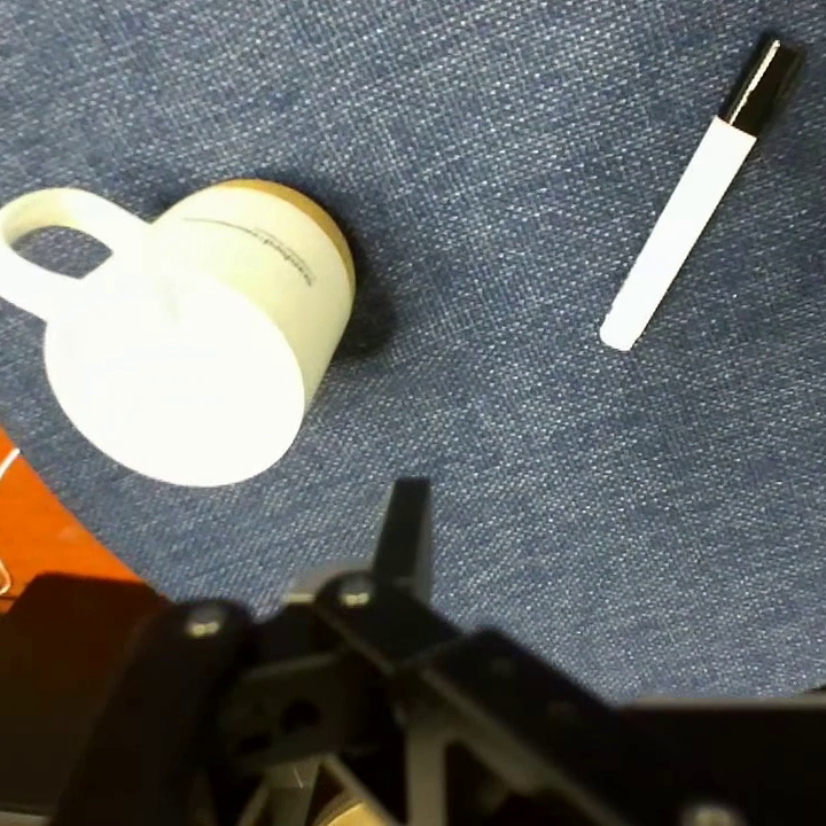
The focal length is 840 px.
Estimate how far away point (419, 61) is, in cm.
32.9
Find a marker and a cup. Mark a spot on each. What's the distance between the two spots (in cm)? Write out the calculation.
Marker: pixel (696, 194), depth ≈ 33.3 cm
Cup: pixel (181, 333), depth ≈ 27.7 cm
Offset across the image ≈ 19.2 cm
Depth offset = 33.3 - 27.7 = 5.6 cm
Straight-line distance = √(offset across the image² + depth offset²) = √(19.2² + 5.6²) = 20.0 cm
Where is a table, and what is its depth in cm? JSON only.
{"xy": [584, 492], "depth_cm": 44.2}
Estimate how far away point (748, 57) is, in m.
0.32
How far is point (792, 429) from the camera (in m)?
0.41
